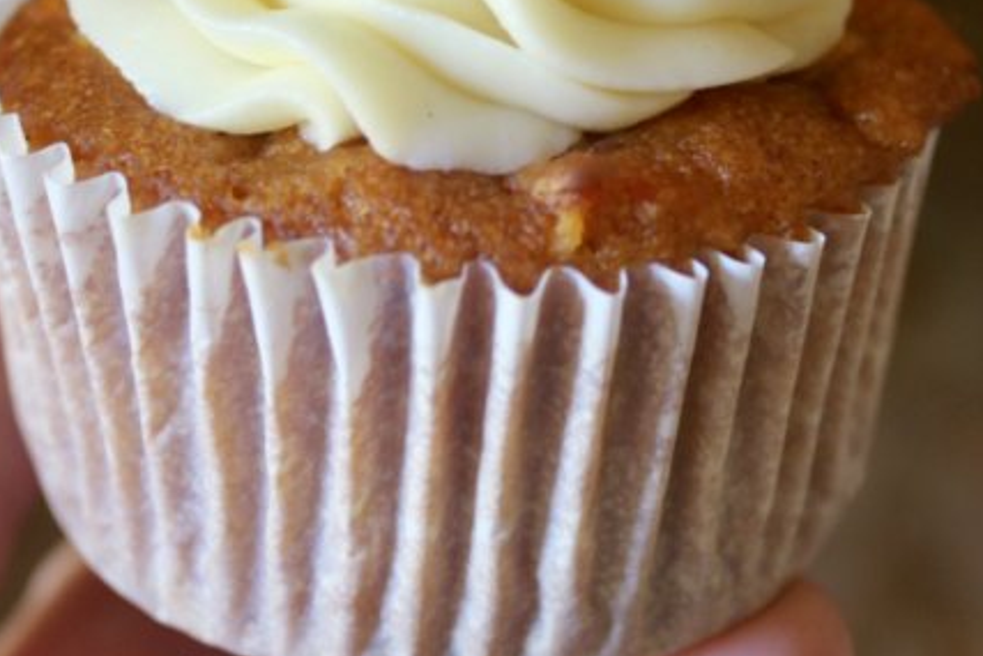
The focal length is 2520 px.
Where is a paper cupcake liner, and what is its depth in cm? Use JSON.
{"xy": [424, 415], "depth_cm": 16.5}
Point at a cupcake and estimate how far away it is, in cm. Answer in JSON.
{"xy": [443, 217], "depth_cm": 16.1}
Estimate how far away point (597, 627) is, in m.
0.18
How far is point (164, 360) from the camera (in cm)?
17.0
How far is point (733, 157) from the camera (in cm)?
16.6
